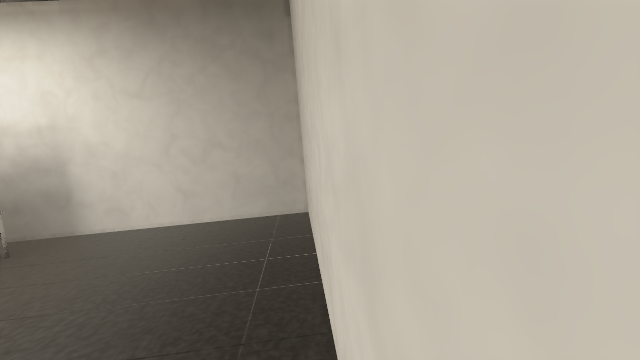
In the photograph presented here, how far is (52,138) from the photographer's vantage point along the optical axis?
4135mm

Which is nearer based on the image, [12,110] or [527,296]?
[527,296]

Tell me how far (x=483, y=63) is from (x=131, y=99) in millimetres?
5152

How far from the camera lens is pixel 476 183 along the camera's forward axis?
164 mm

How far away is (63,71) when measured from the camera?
405.5 cm

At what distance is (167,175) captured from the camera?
433.3 centimetres

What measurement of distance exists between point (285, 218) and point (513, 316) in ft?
13.775

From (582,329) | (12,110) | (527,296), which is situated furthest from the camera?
(12,110)

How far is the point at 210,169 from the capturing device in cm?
438.1

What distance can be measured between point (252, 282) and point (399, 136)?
2.197m

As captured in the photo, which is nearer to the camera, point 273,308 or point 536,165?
point 536,165

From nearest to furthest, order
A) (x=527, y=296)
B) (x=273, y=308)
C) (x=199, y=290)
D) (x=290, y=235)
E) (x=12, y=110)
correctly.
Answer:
(x=527, y=296)
(x=273, y=308)
(x=199, y=290)
(x=290, y=235)
(x=12, y=110)

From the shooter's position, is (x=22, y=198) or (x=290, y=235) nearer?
(x=290, y=235)

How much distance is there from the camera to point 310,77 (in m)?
1.391

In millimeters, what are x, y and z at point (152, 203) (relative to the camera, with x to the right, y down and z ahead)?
(-2691, 378, 4357)

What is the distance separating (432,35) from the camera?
0.198 metres

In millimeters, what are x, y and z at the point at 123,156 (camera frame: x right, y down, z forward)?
(-3079, -368, 4248)

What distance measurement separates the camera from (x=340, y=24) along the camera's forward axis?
520mm

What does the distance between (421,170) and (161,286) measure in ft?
8.607

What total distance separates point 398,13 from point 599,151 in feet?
0.707

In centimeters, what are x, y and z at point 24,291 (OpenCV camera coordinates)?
(-260.1, 98.1, 238.7)

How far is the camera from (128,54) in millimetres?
4108

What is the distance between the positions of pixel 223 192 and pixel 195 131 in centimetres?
106.0
